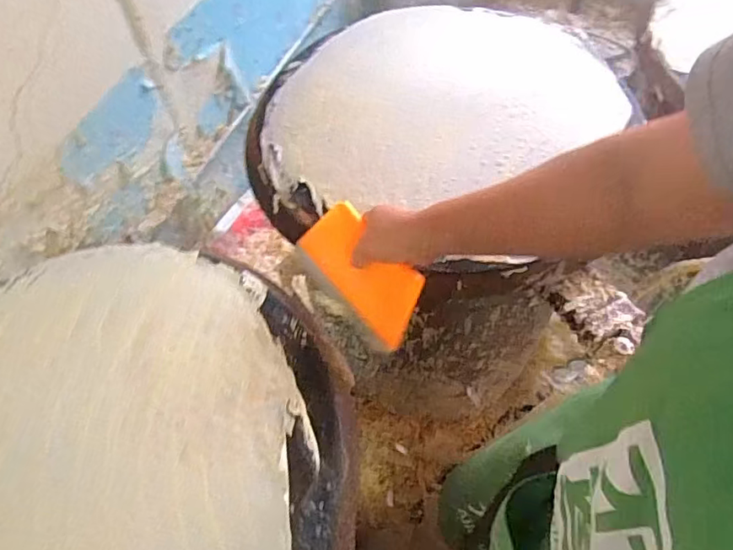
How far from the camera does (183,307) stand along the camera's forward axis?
2.346ft

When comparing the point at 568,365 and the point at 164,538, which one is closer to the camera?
the point at 164,538

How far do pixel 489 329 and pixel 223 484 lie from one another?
55.0cm

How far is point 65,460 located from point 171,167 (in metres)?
0.94

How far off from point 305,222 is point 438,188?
20.1 cm

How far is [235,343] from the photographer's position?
685 millimetres

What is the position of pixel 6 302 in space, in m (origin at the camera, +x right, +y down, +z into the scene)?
(-0.485, 0.037, 0.730)

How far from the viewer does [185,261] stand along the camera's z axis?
0.76 meters

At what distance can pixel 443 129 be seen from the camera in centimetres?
85.7

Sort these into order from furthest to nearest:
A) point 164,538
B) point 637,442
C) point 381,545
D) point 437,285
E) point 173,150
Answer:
1. point 173,150
2. point 381,545
3. point 437,285
4. point 164,538
5. point 637,442

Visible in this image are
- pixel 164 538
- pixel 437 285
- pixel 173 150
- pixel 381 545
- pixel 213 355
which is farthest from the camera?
pixel 173 150

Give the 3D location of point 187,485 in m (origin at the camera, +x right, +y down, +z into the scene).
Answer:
(-0.192, 0.226, 0.583)

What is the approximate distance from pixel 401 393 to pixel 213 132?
35.09 inches

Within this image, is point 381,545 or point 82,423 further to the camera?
point 381,545

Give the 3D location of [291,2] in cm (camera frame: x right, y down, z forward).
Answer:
(-23.2, -84.6, 168.2)

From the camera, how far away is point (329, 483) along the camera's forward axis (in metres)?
0.60

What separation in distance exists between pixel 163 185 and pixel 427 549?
107.1cm

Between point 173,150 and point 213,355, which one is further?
point 173,150

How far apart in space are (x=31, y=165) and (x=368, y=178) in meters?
0.66

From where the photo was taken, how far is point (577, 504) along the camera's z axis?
1.060ft

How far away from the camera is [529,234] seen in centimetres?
48.2

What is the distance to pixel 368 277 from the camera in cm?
66.4

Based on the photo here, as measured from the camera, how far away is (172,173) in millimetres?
1402
